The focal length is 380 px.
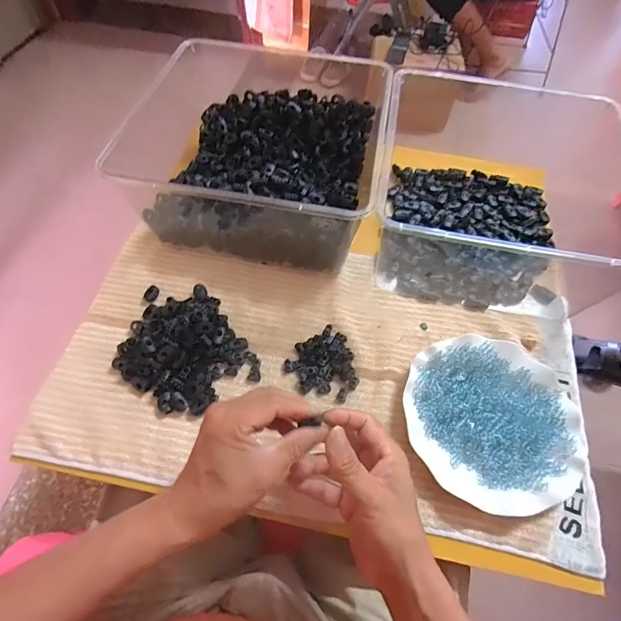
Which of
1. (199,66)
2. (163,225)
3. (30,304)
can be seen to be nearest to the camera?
(163,225)

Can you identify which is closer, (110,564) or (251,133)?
(110,564)

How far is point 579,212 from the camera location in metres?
1.374

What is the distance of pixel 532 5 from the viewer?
1694mm

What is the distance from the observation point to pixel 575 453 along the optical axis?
38.5 centimetres

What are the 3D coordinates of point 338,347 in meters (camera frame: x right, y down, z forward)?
(0.034, 0.044, 0.447)

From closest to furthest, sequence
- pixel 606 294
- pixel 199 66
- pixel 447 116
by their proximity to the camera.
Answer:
1. pixel 606 294
2. pixel 447 116
3. pixel 199 66

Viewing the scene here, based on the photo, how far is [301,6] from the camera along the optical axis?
5.145ft

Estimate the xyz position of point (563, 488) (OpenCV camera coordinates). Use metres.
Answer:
(0.249, 0.175, 0.369)

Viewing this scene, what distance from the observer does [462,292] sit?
0.487m

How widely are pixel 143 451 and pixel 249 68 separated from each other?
1.825 metres

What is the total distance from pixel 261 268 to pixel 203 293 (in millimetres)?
84

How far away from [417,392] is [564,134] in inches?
56.23

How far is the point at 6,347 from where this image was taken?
1046 mm

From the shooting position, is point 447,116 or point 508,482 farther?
point 447,116

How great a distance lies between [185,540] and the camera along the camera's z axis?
0.276 metres

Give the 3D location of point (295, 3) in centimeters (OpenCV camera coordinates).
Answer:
(-6.1, -126.5, 154.9)

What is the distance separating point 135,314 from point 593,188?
155.6 cm

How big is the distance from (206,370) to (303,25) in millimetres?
1778

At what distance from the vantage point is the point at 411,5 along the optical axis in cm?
169.0

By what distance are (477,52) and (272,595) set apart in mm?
1790

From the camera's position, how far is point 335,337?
18.05 inches

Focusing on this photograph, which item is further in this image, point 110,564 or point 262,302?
point 262,302
